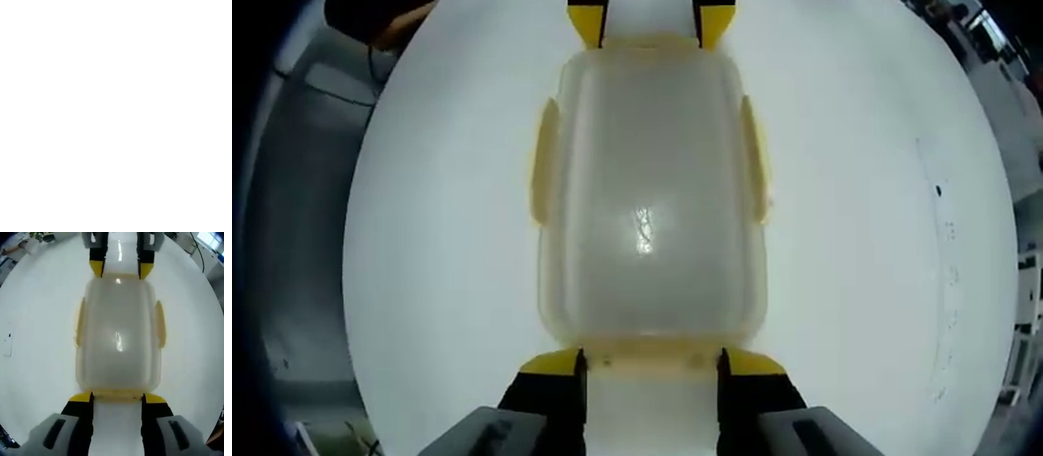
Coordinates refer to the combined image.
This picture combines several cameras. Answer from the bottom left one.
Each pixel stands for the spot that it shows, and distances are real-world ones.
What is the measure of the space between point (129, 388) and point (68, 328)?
0.124 m

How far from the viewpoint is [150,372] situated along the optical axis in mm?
124

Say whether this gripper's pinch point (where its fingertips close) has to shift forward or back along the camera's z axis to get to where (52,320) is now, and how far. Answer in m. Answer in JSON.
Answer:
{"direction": "forward", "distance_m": 0.024}

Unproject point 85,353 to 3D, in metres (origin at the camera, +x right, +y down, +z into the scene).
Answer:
(-0.036, 0.013, 0.131)

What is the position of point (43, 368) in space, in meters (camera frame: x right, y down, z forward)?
(-0.117, 0.039, 0.133)

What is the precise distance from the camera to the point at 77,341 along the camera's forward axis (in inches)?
5.35

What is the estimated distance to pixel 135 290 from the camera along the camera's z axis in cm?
14.5

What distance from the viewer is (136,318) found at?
0.137m

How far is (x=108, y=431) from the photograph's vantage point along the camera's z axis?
0.112 metres

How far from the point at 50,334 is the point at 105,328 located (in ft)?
0.313

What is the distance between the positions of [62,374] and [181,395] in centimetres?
19.2

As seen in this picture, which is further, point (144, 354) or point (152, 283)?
point (152, 283)

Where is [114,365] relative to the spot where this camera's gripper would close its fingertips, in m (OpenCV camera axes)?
(-0.002, -0.028, 0.005)

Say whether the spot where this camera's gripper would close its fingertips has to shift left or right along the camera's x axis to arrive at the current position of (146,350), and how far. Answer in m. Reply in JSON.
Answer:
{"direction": "right", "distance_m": 0.041}

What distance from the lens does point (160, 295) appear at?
0.144m

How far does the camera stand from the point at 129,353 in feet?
0.422

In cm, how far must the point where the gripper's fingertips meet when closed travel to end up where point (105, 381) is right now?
1.5

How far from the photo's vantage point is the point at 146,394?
0.301 ft

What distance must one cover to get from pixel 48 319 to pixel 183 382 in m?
0.254

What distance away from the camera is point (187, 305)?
0.140 meters

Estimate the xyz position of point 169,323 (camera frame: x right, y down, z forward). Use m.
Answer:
(0.091, -0.034, 0.135)

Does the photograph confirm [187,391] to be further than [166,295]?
No

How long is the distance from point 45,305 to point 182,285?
29.4cm

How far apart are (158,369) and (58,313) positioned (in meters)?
0.182
